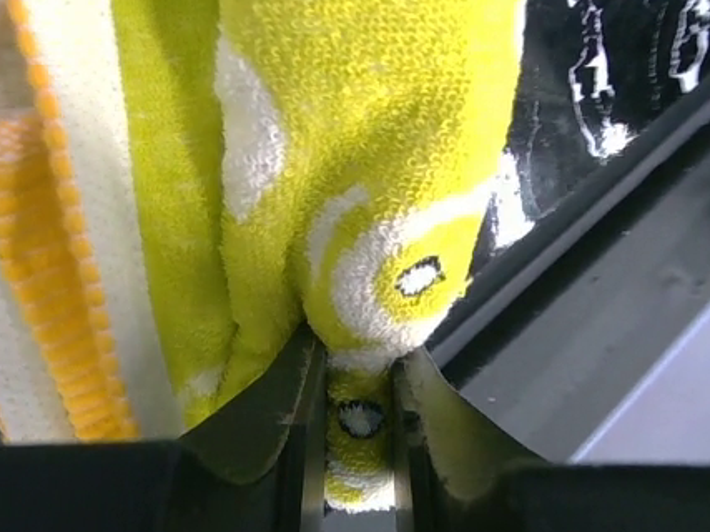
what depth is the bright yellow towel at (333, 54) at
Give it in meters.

About 0.097 m.

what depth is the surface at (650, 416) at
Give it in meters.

About 0.390 m.

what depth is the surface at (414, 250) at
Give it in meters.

About 0.111 m.

